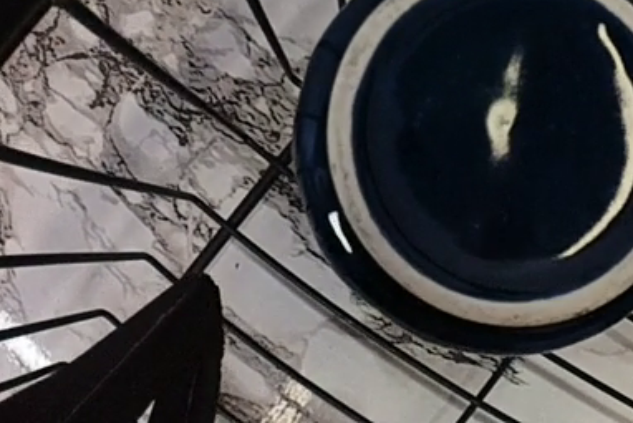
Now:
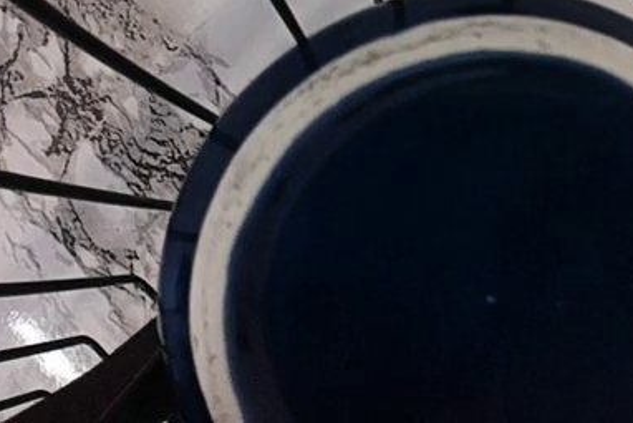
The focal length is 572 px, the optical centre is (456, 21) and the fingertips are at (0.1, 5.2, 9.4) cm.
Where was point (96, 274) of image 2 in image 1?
[142, 208]
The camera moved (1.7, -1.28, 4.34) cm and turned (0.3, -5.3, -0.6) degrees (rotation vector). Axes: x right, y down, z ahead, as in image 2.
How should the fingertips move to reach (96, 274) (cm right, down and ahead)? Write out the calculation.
Same point in image 1: (142, 208)
Lens distortion: too large to triangulate
Depth by eye ≈ 14.7 cm
Right of the camera ≈ -11.6 cm
Down from the camera ≈ 8.2 cm
From the fingertips = (right, down, depth) - fingertips = (-11.6, 8.2, 14.7) - (0.1, 5.2, 9.4) = (-11.7, 3.0, 5.3) cm
Is that point where the fingertips would close? no
